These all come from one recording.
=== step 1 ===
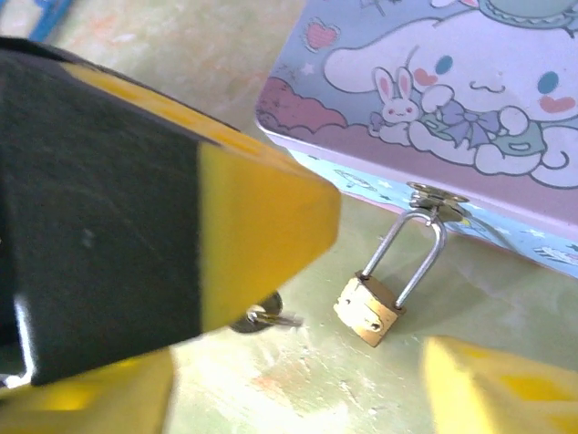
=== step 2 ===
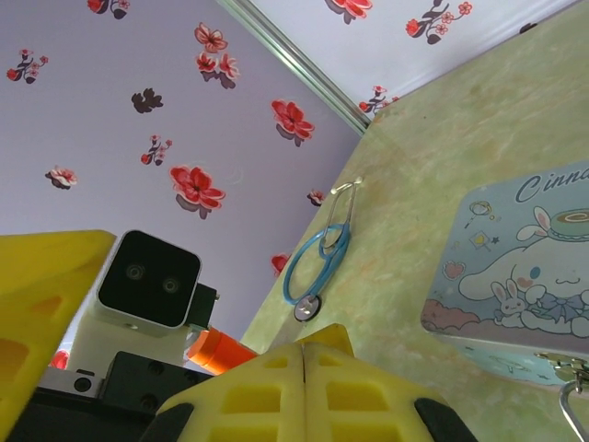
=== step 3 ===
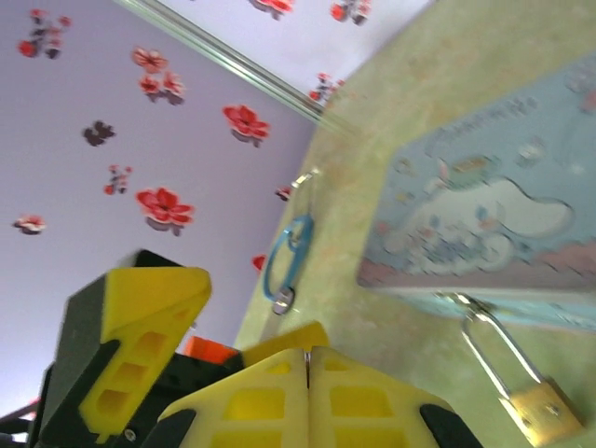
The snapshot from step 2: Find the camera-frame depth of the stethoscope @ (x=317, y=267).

Somewhere near 59.4 centimetres.

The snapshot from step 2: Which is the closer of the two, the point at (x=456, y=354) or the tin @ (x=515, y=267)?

The tin @ (x=515, y=267).

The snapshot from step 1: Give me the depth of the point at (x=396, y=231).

The camera is 16.5 centimetres from the point at (x=396, y=231).

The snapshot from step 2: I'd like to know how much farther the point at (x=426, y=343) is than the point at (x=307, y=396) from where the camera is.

It's 26.6 centimetres deeper.

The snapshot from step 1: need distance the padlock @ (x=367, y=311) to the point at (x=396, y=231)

roughly 4.2 centimetres

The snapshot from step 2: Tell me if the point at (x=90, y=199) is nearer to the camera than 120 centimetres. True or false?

true

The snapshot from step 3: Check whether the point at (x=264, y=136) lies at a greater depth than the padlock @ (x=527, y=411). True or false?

true

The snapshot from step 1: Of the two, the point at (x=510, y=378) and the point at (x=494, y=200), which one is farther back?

The point at (x=494, y=200) is the more distant one.

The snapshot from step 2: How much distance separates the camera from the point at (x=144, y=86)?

I'd say 69.4 centimetres.

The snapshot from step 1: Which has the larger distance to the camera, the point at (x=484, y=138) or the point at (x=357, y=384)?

The point at (x=357, y=384), by depth.

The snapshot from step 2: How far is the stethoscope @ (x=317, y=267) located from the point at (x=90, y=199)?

Estimated: 42.2 centimetres.

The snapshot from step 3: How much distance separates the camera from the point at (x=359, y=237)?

Estimated at 45.8 centimetres.

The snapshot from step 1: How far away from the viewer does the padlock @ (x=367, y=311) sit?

Roughly 17.3 centimetres from the viewpoint.

